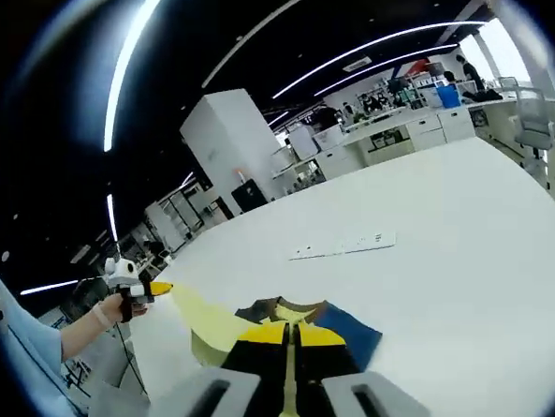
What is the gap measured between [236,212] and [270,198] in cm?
80.2

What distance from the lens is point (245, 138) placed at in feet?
9.113

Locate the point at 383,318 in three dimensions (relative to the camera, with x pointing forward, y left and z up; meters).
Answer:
(0.223, -0.153, -0.155)

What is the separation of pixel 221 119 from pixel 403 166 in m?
2.551

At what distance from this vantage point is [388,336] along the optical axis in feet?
0.624

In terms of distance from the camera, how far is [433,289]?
20.5cm

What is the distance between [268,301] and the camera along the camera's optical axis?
1.314ft

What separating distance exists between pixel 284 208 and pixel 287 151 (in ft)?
5.591

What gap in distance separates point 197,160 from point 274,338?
144.90 inches

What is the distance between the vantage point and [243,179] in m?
2.842

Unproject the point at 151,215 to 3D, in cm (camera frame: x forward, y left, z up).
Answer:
(543.8, 407.2, -13.8)

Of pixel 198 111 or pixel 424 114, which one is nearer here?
pixel 424 114

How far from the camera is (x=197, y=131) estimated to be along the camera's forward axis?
2857 mm

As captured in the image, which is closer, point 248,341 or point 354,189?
point 248,341

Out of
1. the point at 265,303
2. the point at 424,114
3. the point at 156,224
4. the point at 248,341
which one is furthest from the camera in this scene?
the point at 156,224

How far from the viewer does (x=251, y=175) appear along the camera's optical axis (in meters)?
2.752

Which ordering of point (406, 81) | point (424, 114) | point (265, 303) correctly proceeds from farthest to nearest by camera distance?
point (406, 81) → point (424, 114) → point (265, 303)

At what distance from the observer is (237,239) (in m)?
0.996

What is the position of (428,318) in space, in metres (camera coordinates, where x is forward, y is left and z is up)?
(0.174, -0.200, -0.140)

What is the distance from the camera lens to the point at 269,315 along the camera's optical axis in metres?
0.359

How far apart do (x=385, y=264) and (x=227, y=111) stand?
2.981 meters

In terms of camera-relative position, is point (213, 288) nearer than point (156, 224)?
Yes

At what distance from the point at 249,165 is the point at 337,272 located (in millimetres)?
2498
